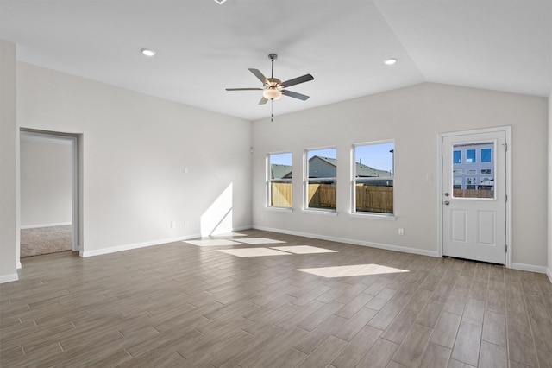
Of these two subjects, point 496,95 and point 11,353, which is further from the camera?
point 496,95

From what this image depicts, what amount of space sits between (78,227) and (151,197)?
1319 mm

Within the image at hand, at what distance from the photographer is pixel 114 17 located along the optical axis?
2969 mm

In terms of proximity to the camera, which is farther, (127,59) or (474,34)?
(127,59)

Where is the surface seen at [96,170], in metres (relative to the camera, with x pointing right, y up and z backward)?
(-3.22, 0.24, -4.84)

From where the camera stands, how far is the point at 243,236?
656 centimetres

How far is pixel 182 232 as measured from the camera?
6.14 metres

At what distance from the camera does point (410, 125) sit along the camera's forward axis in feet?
16.4

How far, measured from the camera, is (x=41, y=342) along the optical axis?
7.15 ft

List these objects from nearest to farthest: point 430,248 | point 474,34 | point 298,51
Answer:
point 474,34, point 298,51, point 430,248

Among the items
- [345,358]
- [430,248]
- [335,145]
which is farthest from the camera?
[335,145]

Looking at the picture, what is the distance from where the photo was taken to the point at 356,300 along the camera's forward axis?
2.97 m

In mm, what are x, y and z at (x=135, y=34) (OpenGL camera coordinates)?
(-1719, 1825, -3309)

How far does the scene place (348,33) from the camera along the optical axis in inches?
127

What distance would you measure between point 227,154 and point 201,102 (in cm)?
154

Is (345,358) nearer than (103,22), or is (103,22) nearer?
(345,358)

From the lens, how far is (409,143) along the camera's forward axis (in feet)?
16.5

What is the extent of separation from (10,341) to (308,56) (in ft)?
14.3

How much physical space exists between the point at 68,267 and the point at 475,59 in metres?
6.39

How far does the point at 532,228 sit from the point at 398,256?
189cm

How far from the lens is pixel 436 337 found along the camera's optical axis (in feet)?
7.42

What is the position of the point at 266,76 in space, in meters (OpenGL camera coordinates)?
(-0.15, 1.81, -4.55)

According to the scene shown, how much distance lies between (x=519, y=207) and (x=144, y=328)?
5.15m
